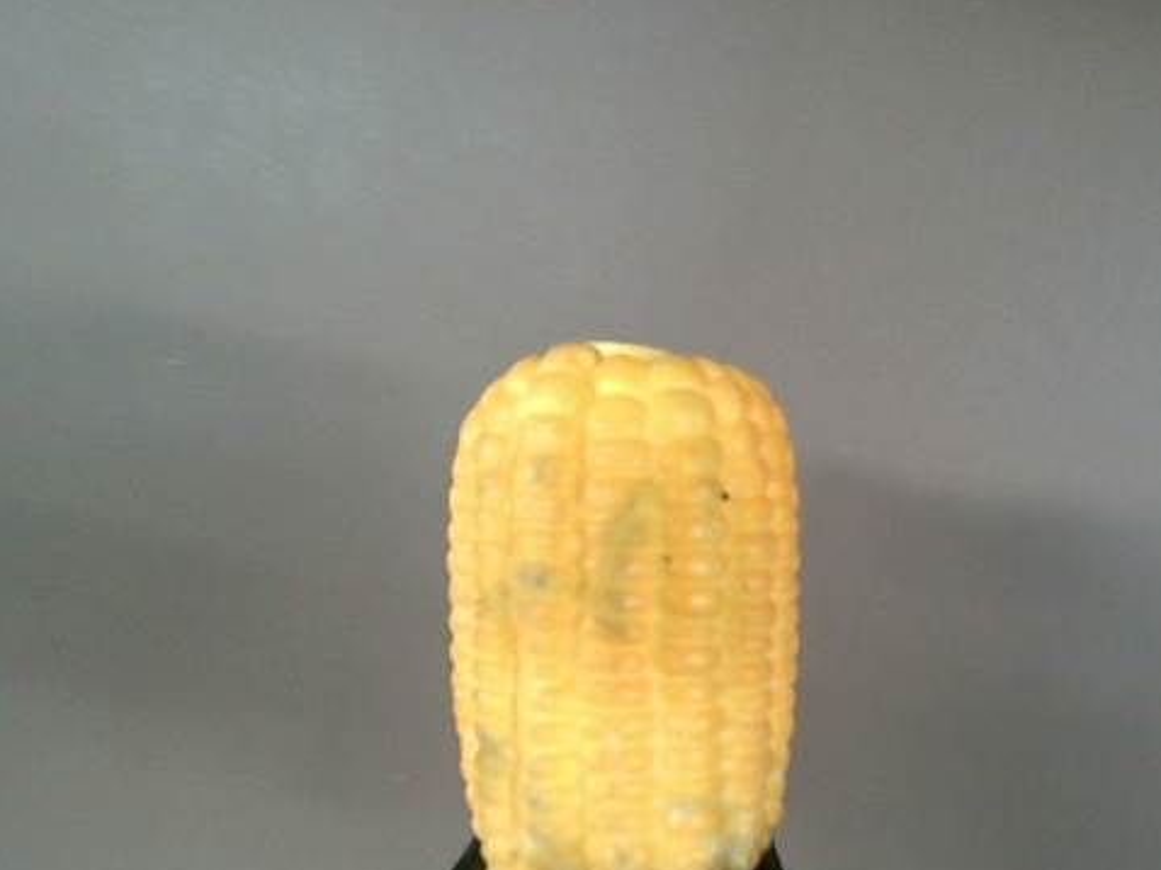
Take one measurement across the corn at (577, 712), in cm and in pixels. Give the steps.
True size: about 4.5 cm
Edge pixels: (455, 712), (793, 712)
Size in pixels = 793 - 455 = 338 px
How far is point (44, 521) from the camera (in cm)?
34.4
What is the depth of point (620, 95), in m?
0.312
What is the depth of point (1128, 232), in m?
0.316
